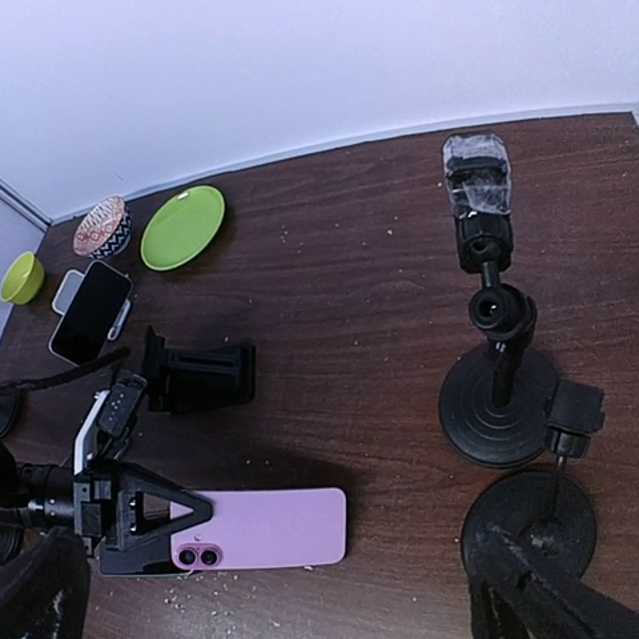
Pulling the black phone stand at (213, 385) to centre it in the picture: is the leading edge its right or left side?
right

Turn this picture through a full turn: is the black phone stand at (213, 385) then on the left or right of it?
left

